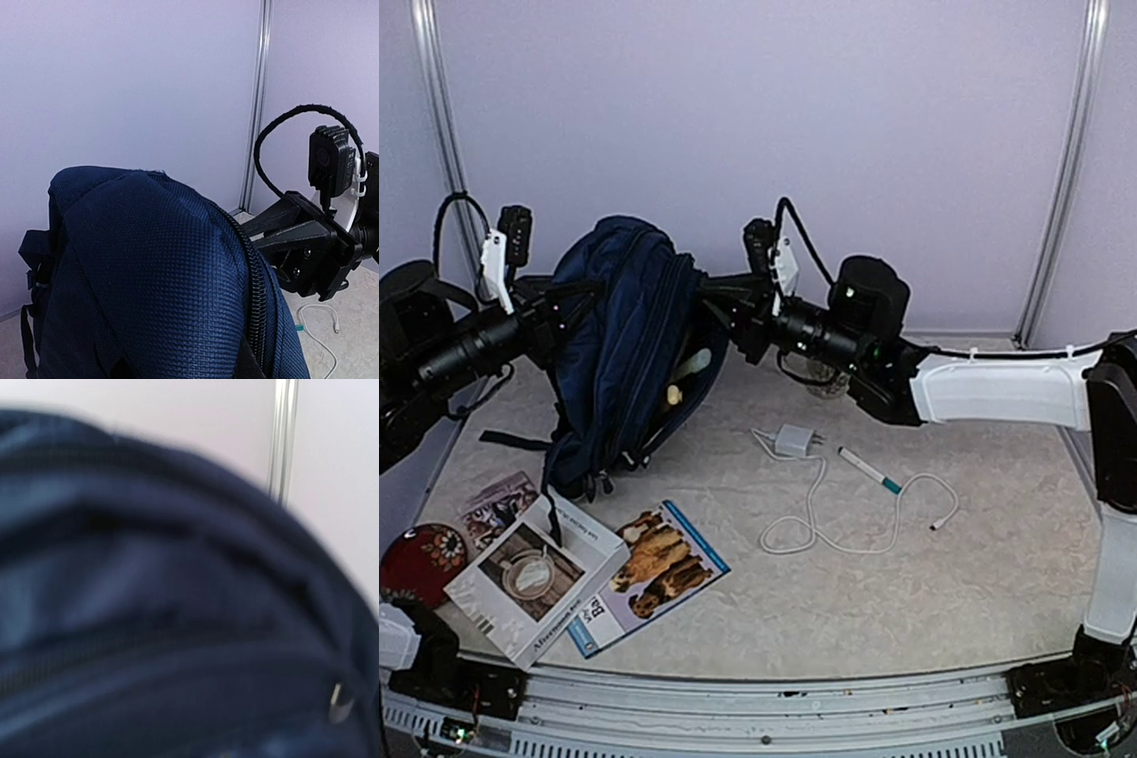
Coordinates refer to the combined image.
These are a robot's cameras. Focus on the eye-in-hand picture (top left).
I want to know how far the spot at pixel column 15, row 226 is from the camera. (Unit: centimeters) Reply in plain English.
The distance from the camera to the spot at pixel column 15, row 226 is 47.0 cm.
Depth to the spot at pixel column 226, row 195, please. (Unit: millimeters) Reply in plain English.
Looking through the camera, the spot at pixel column 226, row 195 is about 961 mm away.
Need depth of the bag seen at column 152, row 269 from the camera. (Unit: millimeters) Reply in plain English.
The camera is separated from the bag seen at column 152, row 269 by 63 mm.
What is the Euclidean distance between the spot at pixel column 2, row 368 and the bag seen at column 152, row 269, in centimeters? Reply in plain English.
In the real scene, the spot at pixel column 2, row 368 and the bag seen at column 152, row 269 are separated by 54.8 cm, point to point.
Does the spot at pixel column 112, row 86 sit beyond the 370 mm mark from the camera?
yep
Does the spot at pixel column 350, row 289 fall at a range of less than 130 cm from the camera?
yep
